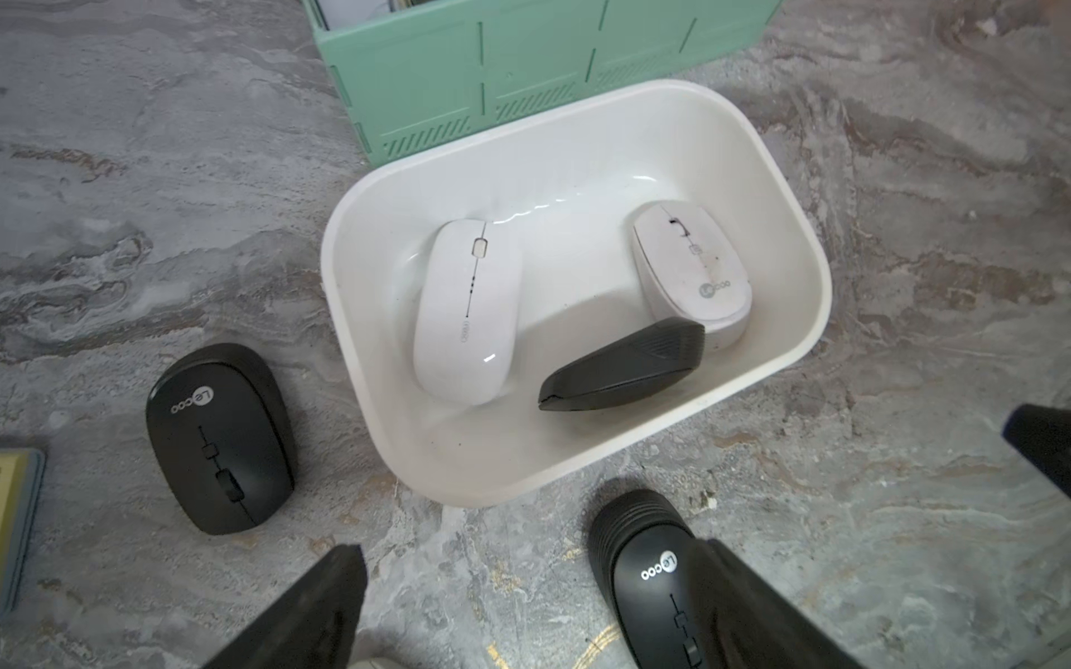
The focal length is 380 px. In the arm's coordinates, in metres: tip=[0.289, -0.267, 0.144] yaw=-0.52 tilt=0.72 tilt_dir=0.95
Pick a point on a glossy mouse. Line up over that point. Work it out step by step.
Glossy mouse: at (466, 313)
Going straight down, the gripper lands at: (507, 490)
Error right in the picture ≈ -0.026 m
Error up in the picture ≈ 0.091 m
Picture right, in the arm's axes = (cos(yaw), sin(yaw)) = (cos(-0.52), sin(-0.52)) = (0.868, -0.497)
Picture up, in the arm's axes = (-sin(yaw), cos(yaw)) = (0.497, 0.868)
Move = error right × picture right + error up × picture up = -0.026 × (0.868, -0.497) + 0.091 × (0.497, 0.868) = (0.023, 0.092) m
Target = tip + move = (0.289, -0.267) + (0.023, 0.092) = (0.312, -0.175) m
Length of the move = √(0.023² + 0.092²) = 0.095 m
Lined up before the move (within 0.02 m)? 0.095 ≥ 0.02, so no
